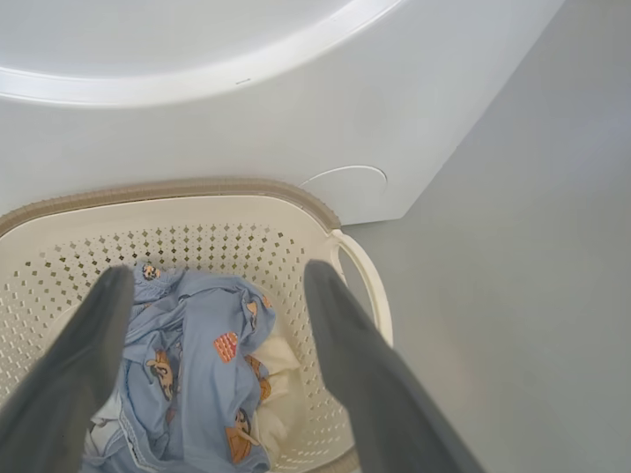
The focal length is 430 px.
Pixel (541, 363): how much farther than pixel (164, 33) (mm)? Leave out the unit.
249
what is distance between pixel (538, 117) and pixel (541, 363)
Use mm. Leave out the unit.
391
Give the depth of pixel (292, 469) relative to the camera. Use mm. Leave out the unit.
280
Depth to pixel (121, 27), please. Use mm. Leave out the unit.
221
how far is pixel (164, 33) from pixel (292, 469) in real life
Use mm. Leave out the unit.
274
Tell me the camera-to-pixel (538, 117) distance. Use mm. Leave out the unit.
705
